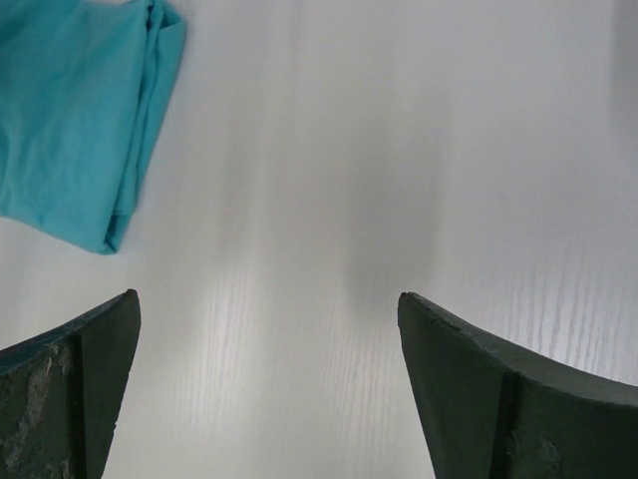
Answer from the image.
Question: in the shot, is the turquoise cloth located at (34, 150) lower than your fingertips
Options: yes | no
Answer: no

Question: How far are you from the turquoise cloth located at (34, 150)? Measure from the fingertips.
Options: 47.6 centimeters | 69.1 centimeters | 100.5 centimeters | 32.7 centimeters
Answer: 32.7 centimeters

